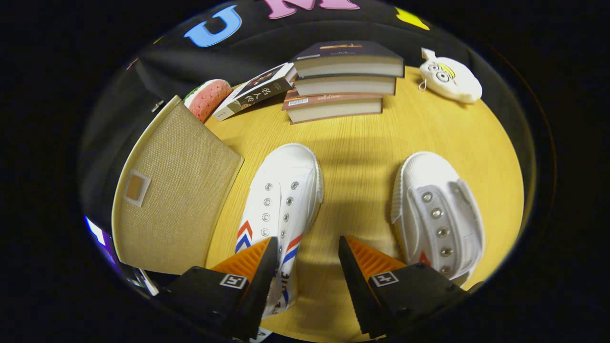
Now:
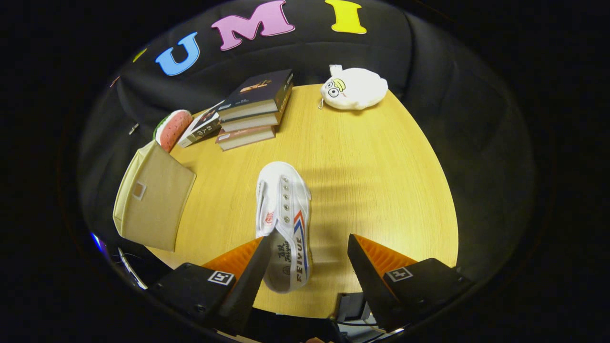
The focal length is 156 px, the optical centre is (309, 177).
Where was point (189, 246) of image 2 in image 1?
hidden
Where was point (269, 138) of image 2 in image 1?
[373, 114]
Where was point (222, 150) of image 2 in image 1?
[290, 123]
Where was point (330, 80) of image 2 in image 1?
[431, 63]
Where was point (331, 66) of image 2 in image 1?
[424, 50]
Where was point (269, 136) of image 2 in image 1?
[373, 110]
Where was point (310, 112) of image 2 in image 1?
[412, 93]
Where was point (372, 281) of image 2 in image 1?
on the gripper
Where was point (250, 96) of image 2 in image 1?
[350, 50]
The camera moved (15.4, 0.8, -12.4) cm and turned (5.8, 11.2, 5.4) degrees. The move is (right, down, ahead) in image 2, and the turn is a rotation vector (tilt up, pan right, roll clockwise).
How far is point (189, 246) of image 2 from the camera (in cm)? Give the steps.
In image 1: hidden, so can't triangulate
Depth ≈ 25.4 cm
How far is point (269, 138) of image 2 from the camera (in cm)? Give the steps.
In image 1: (373, 114)
Lens distortion: too large to triangulate
Depth ≈ 38.8 cm
